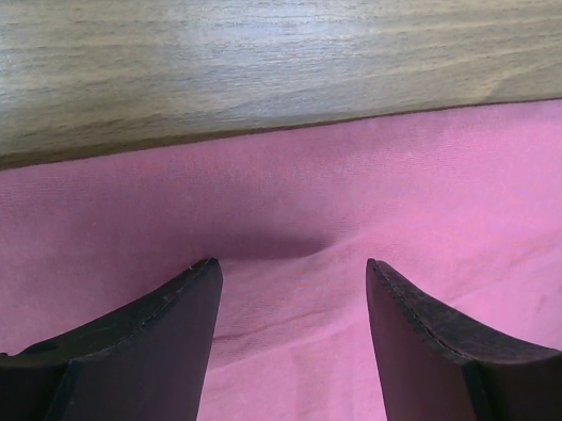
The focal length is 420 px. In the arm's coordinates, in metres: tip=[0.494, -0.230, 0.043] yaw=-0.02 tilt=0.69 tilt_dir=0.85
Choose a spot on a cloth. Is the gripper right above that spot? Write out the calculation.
Cloth: at (509, 209)
Where the gripper would land: (273, 248)
Gap right in the image: about 0.134 m
Gap up in the image: about -0.006 m, ignoring height (the point only appears above the landing spot because of the viewpoint)
Image right, in the arm's axes = (cos(yaw), sin(yaw)) = (cos(-0.02), sin(-0.02)) = (1.000, -0.020)
Image up, in the arm's axes = (-sin(yaw), cos(yaw)) = (0.020, 1.000)
Move = gap right * image right + gap up * image up = 0.134 * (1.000, -0.020) + (-0.006) * (0.020, 1.000) = (0.134, -0.009) m
Target = tip + move = (0.494, -0.230) + (0.134, -0.009) = (0.628, -0.239) m
Distance to move = sqrt(0.134^2 + (-0.009)^2) = 0.134 m
Lined up (within 0.02 m)? 0.134 >= 0.02, so no
